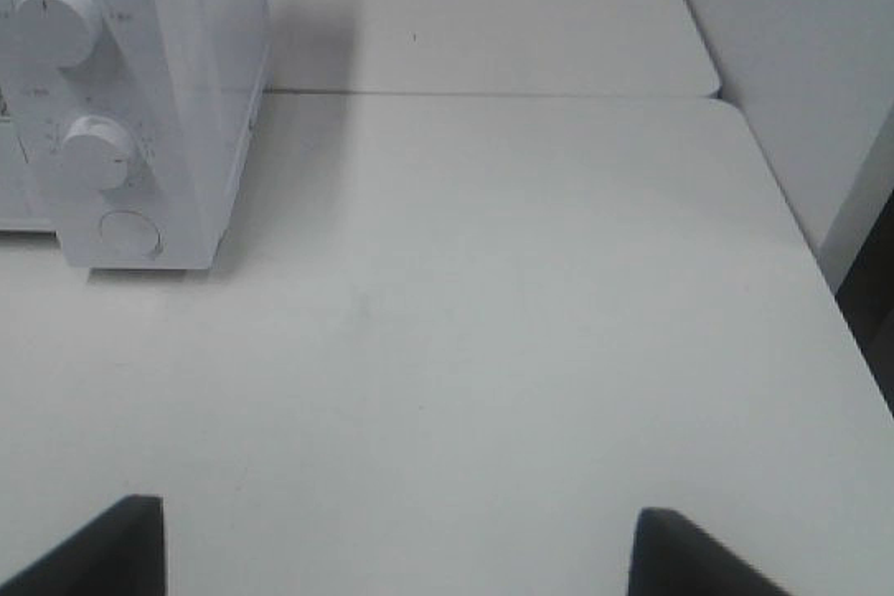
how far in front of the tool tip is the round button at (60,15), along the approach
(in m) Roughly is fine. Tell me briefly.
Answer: Around 0.32 meters to go.
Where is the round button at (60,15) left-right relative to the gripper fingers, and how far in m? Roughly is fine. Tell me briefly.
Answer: Something like 0.16 meters left.
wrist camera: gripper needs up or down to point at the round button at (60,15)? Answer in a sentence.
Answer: Shift up.
